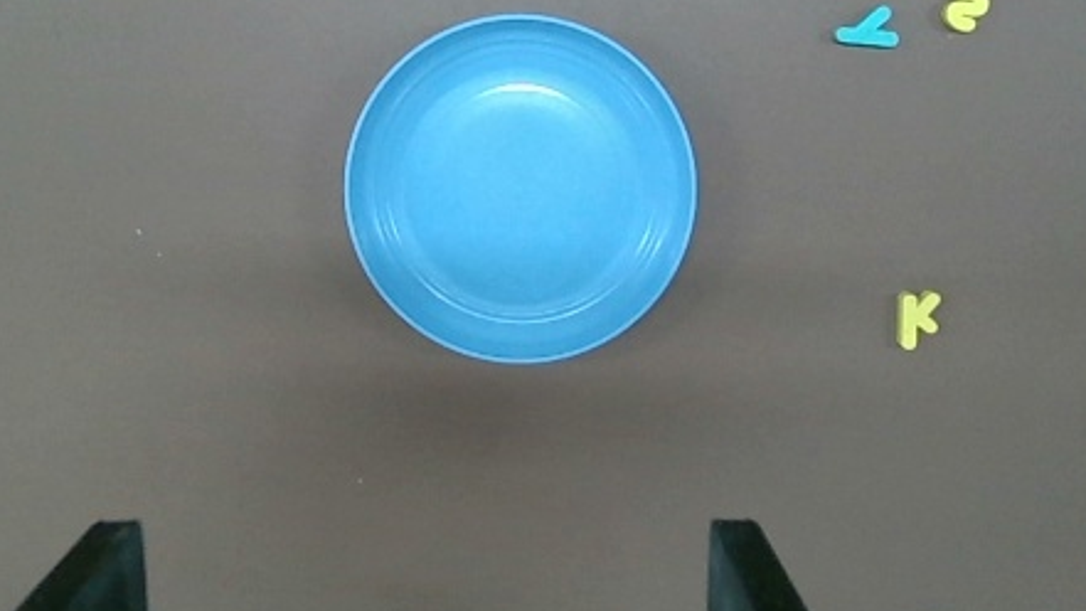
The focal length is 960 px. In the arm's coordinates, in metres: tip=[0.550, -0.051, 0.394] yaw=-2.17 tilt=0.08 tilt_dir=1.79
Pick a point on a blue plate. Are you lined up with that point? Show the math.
Blue plate: at (518, 158)
Where the gripper would land: (511, 186)
Gap right in the picture: about 0.004 m
Gap up in the picture: about 0.016 m
Picture right, in the arm's axes = (cos(yaw), sin(yaw)) = (cos(-2.17), sin(-2.17)) = (-0.564, -0.826)
Picture up, in the arm's axes = (-sin(yaw), cos(yaw)) = (0.826, -0.564)
Move = gap right * picture right + gap up * picture up = 0.004 * (-0.564, -0.826) + 0.016 * (0.826, -0.564) = (0.011, -0.012) m
Goal = tip + move = (0.550, -0.051) + (0.011, -0.012) = (0.561, -0.063) m
Distance to move = sqrt(0.011^2 + (-0.012)^2) = 0.016 m
Lined up (within 0.02 m)? 0.016 < 0.02, so yes
